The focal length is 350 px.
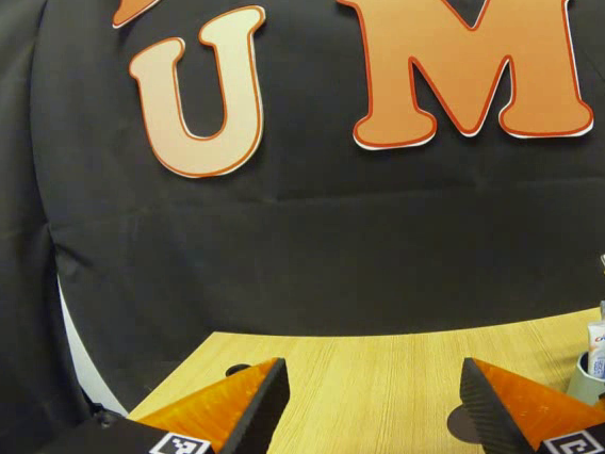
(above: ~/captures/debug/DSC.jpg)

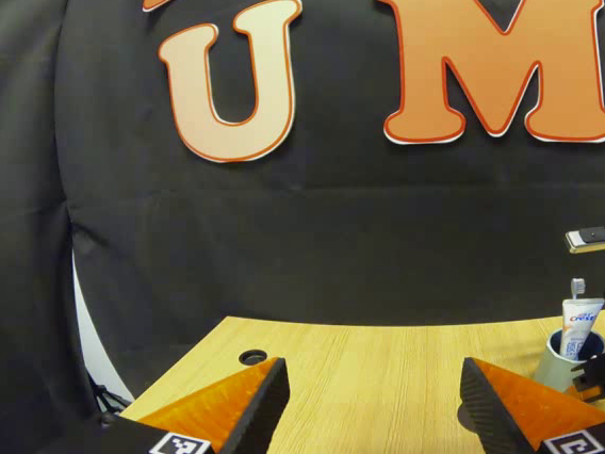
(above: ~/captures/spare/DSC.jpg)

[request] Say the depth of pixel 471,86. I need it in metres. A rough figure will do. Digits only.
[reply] 0.42
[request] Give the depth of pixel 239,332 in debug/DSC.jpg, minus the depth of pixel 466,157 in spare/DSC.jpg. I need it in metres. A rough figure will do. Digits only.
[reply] 0.25
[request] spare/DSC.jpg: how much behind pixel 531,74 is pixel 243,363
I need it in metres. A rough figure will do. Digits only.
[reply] 0.22
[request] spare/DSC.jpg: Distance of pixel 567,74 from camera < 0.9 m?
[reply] yes
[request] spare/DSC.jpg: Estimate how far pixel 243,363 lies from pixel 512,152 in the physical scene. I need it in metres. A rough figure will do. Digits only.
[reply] 0.63
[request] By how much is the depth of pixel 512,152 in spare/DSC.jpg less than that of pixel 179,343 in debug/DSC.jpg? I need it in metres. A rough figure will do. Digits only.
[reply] 0.34
